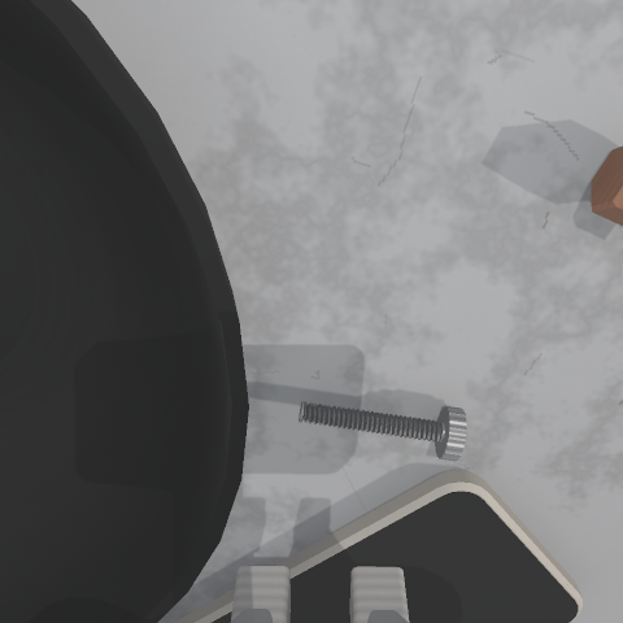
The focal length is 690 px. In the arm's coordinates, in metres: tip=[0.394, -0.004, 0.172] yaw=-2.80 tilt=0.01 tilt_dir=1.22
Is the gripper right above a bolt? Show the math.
Bolt: at (397, 425)
Spot straight below the gripper: (324, 347)
Offset right in the picture ≈ 0.020 m
Offset up in the picture ≈ -0.019 m
Picture right, in the arm's axes = (cos(yaw), sin(yaw)) = (cos(-2.80), sin(-2.80)) = (-0.942, -0.335)
Picture up, in the arm's axes = (-sin(yaw), cos(yaw)) = (0.335, -0.942)
Move = offset right * picture right + offset up * picture up = 0.020 * (-0.942, -0.335) + (-0.019) * (0.335, -0.942) = (-0.025, 0.011) m
New position = tip + move = (0.394, -0.004) + (-0.025, 0.011) = (0.369, 0.007) m
Distance to move = sqrt((-0.025)^2 + 0.011^2) = 0.027 m
Lined up (within 0.02 m)? 0.027 >= 0.02, so no
